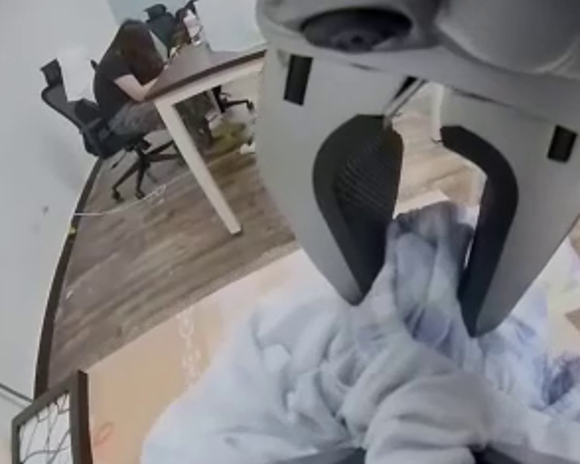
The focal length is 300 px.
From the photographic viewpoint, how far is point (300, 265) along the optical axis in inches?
11.35

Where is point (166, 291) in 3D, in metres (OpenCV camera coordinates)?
(-0.573, 0.249, 1.416)

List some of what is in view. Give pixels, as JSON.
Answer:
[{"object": "pale garment", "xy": [397, 405]}]

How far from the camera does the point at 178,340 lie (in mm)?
275

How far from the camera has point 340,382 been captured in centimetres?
9.5

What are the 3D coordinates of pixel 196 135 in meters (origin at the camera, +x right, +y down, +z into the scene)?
(-0.615, -0.619, 2.045)

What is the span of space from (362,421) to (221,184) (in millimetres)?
1866

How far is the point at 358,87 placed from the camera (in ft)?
0.234

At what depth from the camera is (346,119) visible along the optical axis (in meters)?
0.077

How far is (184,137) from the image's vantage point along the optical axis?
3.775ft

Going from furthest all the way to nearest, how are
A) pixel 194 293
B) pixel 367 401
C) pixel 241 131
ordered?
pixel 241 131
pixel 194 293
pixel 367 401

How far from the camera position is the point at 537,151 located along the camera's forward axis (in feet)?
0.176

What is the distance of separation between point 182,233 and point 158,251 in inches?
5.92

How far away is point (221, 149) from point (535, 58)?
225.1 cm

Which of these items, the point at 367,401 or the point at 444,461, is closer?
the point at 444,461

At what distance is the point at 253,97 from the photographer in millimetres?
2622

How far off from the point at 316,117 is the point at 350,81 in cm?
1.3

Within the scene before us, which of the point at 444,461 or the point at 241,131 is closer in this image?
the point at 444,461
